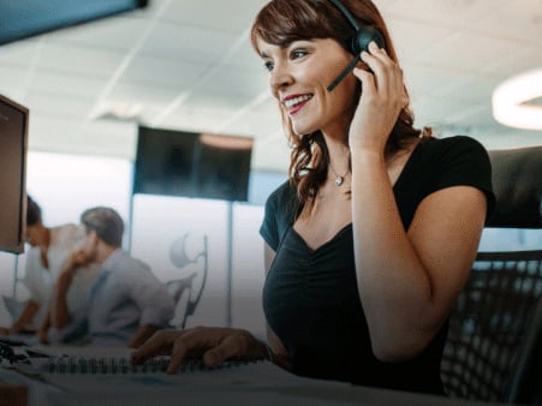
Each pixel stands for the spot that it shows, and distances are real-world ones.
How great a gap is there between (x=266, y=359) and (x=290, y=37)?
419 mm

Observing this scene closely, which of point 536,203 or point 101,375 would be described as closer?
point 101,375

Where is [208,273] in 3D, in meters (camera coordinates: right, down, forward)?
(-0.17, 0.19, 1.66)

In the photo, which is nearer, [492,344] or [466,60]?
[492,344]

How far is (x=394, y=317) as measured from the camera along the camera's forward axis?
0.62 meters

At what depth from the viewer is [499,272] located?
88 centimetres

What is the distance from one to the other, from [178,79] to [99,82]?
533mm

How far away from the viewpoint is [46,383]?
366 millimetres

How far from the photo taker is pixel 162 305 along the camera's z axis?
1.51 m

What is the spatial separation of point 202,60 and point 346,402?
373 centimetres

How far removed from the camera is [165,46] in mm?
3669

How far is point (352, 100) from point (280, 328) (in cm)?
32

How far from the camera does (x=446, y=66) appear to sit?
152 inches

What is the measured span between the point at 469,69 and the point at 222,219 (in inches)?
71.4

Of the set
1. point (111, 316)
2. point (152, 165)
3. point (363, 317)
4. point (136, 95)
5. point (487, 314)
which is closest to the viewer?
point (363, 317)

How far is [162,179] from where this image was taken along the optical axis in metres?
2.95

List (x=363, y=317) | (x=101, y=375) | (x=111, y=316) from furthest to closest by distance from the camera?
(x=111, y=316), (x=363, y=317), (x=101, y=375)

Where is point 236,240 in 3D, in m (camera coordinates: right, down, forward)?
(-0.06, 0.07, 1.13)

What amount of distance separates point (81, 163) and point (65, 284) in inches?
196

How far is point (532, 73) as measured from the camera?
2.80 m

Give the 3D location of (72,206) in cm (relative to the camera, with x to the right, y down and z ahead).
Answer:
(-69, 1, 220)

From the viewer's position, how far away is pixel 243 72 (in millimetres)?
4044

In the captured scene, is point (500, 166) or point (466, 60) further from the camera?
point (466, 60)
